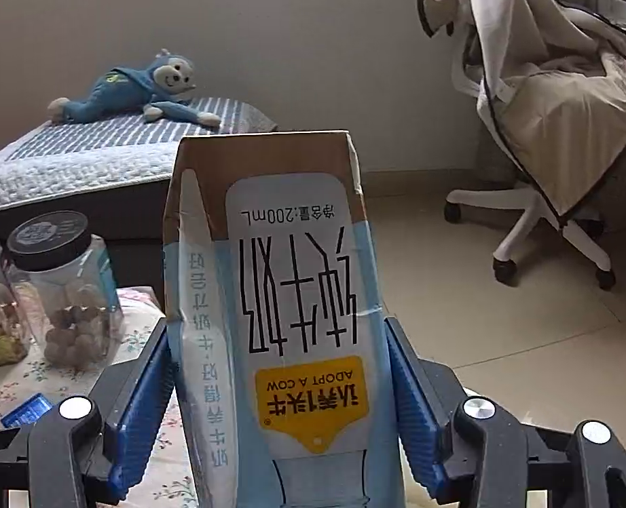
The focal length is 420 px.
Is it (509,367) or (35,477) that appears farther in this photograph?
(509,367)

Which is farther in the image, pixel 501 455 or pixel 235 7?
pixel 235 7

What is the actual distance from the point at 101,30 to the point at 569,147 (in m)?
1.217

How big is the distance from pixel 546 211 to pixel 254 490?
47.17 inches

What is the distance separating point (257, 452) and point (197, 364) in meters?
0.026

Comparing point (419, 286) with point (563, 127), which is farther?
point (419, 286)

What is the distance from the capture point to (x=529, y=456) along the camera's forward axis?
68mm

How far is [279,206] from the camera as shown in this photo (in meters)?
0.107

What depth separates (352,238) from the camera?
10.8 centimetres

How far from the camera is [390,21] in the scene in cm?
109.2

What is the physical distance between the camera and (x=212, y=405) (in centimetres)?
9.2

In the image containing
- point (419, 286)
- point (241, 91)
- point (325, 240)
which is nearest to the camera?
point (325, 240)

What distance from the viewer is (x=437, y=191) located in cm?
140.6

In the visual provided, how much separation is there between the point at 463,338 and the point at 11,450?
869 mm

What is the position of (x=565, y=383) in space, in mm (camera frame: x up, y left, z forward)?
(-267, -510, 706)

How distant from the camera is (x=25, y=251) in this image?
1.075ft

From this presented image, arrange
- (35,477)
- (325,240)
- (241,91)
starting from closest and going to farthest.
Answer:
(35,477) < (325,240) < (241,91)

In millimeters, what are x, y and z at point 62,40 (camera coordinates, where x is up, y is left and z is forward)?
(614, 719, 939)

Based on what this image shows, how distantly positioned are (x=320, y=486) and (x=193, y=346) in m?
0.047

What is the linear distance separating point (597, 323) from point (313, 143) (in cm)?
102.4

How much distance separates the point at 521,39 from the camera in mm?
740

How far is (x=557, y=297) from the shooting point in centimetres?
92.7

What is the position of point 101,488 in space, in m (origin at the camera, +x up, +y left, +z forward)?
(-0.043, 0.037, 0.060)
